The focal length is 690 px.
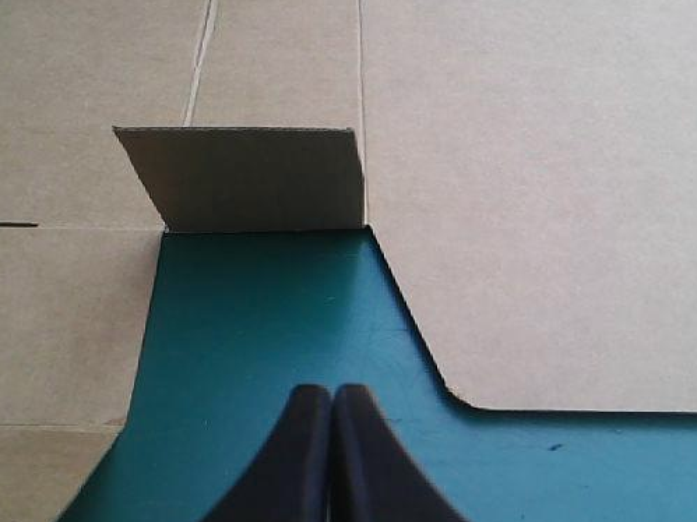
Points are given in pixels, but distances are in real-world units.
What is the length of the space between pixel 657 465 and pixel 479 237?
12.2cm

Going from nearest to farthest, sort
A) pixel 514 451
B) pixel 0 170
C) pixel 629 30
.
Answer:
pixel 514 451
pixel 0 170
pixel 629 30

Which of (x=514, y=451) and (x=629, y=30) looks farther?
(x=629, y=30)

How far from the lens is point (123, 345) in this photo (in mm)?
286

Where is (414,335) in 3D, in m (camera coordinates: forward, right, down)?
(0.297, 0.028, 0.032)

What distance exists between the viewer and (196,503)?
24.9 centimetres

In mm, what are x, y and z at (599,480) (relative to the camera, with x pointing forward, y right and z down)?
(264, 93, 82)

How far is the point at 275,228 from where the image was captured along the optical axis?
32.5 cm

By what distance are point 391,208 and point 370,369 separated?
0.295 feet

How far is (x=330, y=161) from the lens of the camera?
278mm

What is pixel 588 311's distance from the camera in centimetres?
31.1

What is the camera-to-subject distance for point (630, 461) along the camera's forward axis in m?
0.270

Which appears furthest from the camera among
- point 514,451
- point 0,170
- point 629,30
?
point 629,30

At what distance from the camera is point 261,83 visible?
395mm

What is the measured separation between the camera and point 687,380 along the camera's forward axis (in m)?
0.293

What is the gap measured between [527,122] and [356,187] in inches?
5.52

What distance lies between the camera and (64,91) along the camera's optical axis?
38.1cm

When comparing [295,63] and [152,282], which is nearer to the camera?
[152,282]

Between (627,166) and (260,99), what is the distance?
20.1cm

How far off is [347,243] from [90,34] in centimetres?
22.1

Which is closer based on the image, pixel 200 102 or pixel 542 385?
pixel 542 385

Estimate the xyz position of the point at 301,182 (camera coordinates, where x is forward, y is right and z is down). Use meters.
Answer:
(0.291, -0.020, -0.033)
